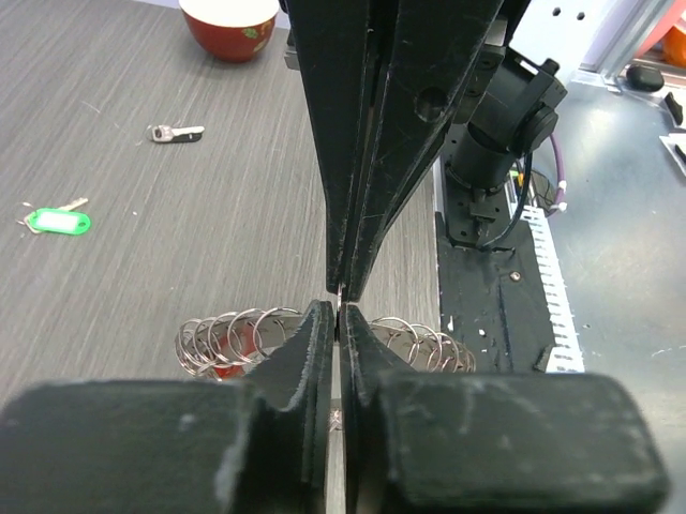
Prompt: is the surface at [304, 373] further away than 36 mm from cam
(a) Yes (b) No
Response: a

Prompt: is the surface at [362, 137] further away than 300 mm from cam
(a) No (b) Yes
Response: a

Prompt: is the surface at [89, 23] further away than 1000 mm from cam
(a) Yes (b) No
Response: b

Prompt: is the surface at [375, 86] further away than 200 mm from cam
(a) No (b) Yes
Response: a

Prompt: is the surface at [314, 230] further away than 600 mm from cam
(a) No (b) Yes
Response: a

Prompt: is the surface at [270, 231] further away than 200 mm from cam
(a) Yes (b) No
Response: a

